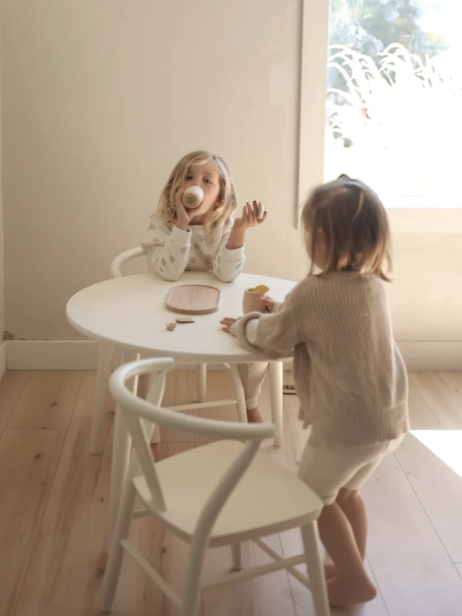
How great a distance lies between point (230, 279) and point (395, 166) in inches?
50.3

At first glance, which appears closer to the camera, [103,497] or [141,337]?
[141,337]

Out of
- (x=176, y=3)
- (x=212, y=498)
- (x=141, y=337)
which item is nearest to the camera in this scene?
(x=212, y=498)

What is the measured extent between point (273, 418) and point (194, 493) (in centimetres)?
103

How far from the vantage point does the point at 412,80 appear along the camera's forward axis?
294cm

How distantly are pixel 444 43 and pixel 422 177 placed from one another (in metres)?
0.55

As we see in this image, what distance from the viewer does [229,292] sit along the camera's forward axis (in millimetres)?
2000

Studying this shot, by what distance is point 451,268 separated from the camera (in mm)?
3055

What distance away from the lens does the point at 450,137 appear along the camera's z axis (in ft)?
9.91

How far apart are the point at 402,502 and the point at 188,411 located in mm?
938

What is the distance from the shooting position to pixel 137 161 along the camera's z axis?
2.81 meters

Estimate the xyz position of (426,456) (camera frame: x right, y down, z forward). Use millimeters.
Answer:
(659, 500, 2352)

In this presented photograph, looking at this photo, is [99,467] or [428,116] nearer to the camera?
[99,467]

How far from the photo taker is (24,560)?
1.74 meters

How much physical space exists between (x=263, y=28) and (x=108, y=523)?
192 cm

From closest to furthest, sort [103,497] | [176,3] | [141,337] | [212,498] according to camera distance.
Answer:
[212,498]
[141,337]
[103,497]
[176,3]

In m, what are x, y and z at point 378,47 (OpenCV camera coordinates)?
(0.61, -1.08, 2.89)

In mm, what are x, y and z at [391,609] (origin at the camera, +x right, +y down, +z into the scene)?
(371, 701, 1618)

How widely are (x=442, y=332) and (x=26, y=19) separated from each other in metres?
2.16

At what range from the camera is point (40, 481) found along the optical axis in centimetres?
211

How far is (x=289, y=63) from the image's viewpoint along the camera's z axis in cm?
275

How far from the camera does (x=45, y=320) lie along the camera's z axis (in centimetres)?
298
